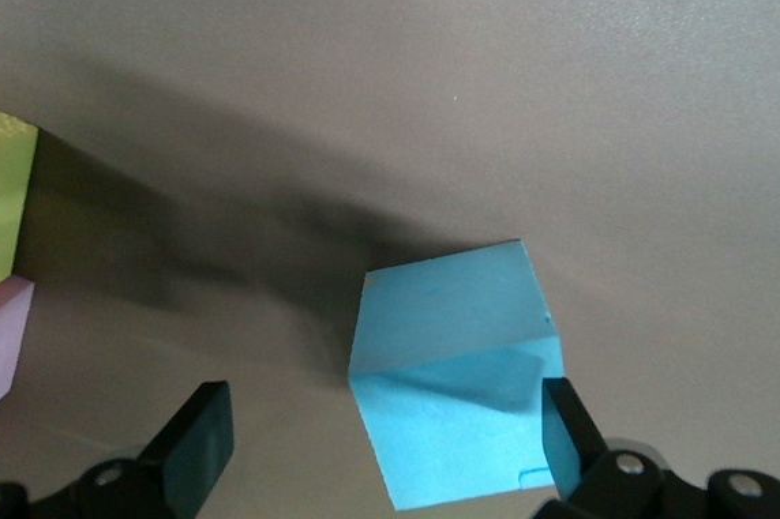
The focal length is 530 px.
<question>Scanning the photo from the right edge inward, does the pink block at (6, 301) show up later than the light blue block at (454, 341)?</question>
<answer>Yes</answer>
<question>If the camera image is displayed rotated a half-turn, which side, left or right, would the pink block at (6, 301) be on relative to the light blue block at (454, 341)?</question>
<answer>Right</answer>
<question>On which side of the green block at (8, 138), right or left as the camera sees it, should a brace go so it doesn't tip when the gripper pulls it sideways?</question>
<answer>Right</answer>
